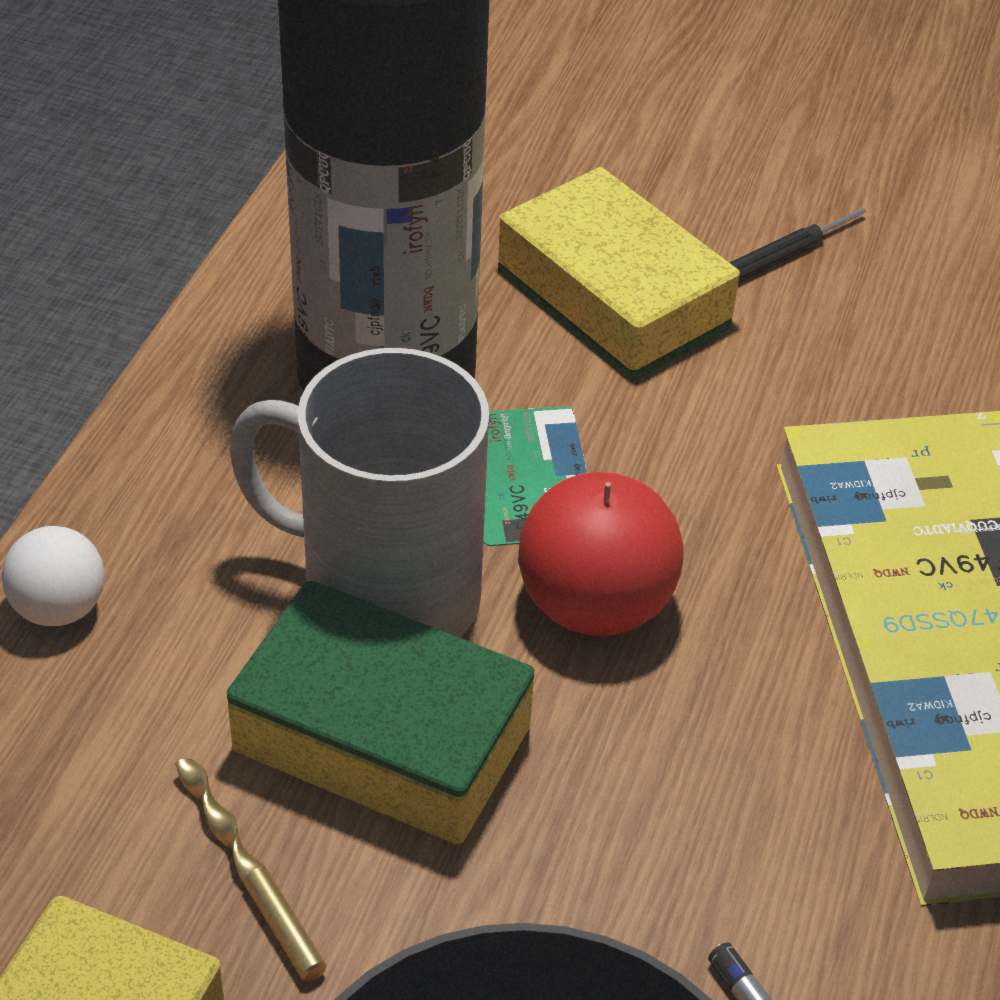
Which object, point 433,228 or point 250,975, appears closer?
point 250,975

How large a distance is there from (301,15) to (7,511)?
3.739ft

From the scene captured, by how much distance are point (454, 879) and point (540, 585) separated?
0.131 metres

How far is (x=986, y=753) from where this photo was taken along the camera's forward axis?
797mm

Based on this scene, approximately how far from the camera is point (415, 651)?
80.6 centimetres

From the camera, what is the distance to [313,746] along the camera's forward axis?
784 mm

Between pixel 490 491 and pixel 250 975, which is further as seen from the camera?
pixel 490 491

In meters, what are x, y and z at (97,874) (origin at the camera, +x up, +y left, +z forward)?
(-0.146, 0.156, 0.773)

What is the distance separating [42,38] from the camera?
7.818 feet

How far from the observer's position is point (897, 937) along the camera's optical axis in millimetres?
767

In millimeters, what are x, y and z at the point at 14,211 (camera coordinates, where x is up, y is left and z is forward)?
(313, 526, 2157)

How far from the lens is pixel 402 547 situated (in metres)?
0.799

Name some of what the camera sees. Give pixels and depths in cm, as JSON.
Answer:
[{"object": "sponge", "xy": [617, 272], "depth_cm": 97.5}]

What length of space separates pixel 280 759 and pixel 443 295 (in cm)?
22.9

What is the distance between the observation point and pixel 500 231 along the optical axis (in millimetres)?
1010

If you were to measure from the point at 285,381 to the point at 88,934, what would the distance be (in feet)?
1.095

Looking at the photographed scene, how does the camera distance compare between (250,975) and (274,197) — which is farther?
(274,197)

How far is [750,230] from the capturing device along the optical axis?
3.484 ft
